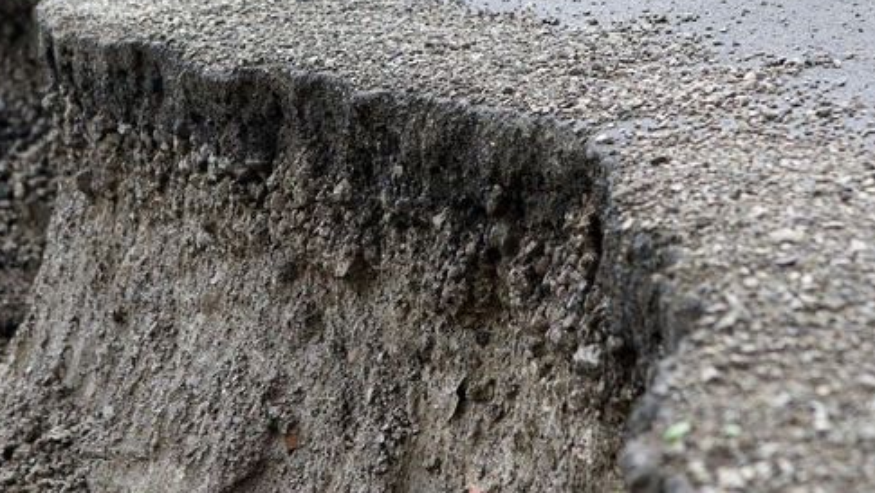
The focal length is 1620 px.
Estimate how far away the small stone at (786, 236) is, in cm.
276.0
